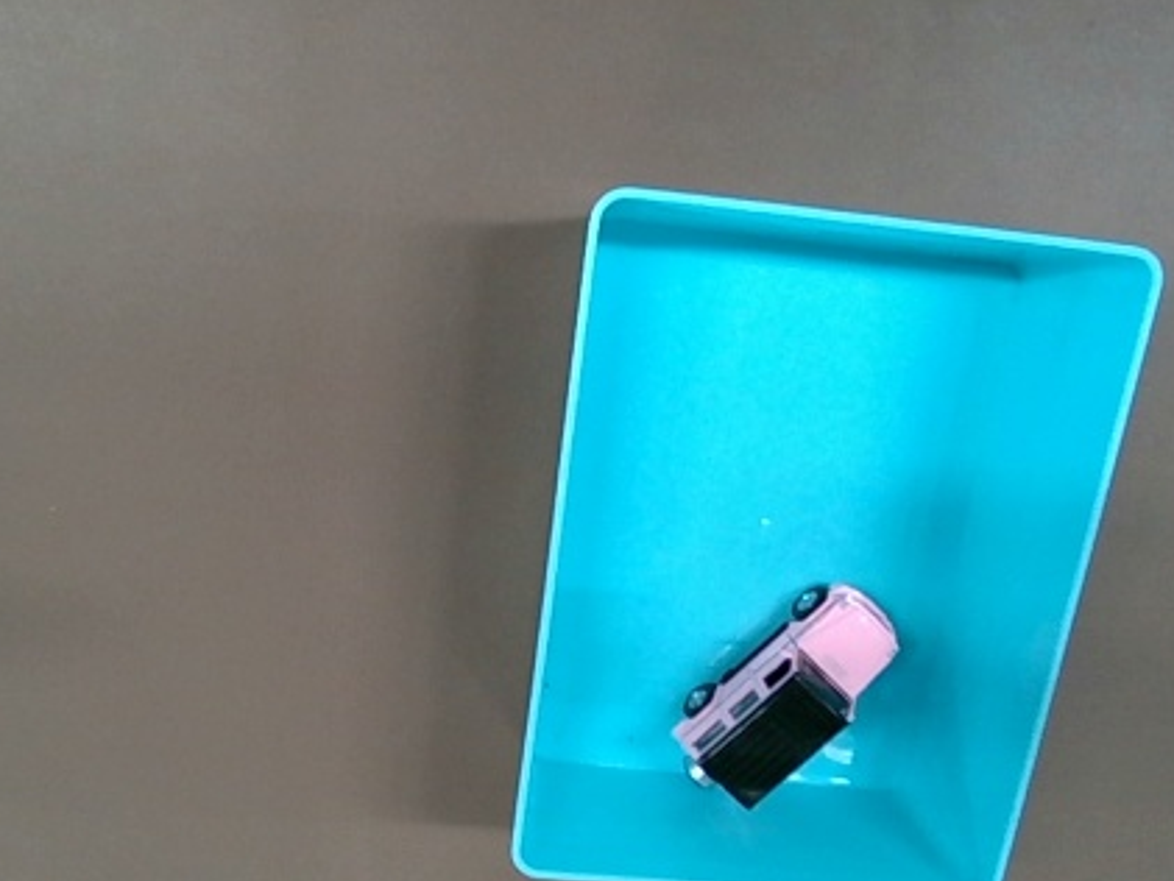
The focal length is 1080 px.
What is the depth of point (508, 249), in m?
0.532
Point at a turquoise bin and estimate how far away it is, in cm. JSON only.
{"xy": [865, 400], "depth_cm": 55.1}
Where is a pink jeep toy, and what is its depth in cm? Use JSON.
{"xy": [754, 726], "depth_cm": 54.1}
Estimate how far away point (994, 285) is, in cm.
53.5
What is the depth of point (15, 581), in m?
0.575
